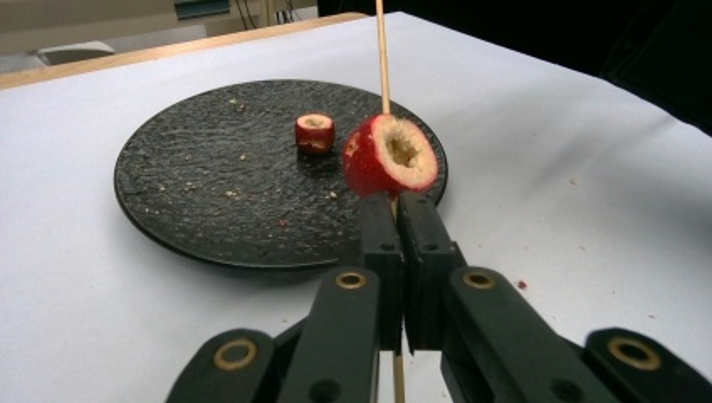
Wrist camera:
**Question:** Tell me whether the black slate plate at (247,205) needs to go down or up in the image to reach the red hollowed fruit slice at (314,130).
**Answer:** Up.

**Question:** With an aperture of 5 cm, is the gripper wide enough for the red hollowed fruit slice?
**Answer:** Yep.

**Question:** Give the horizontal direction the black slate plate at (247,205) has to move in to be centred in the image.
**Answer:** Right.

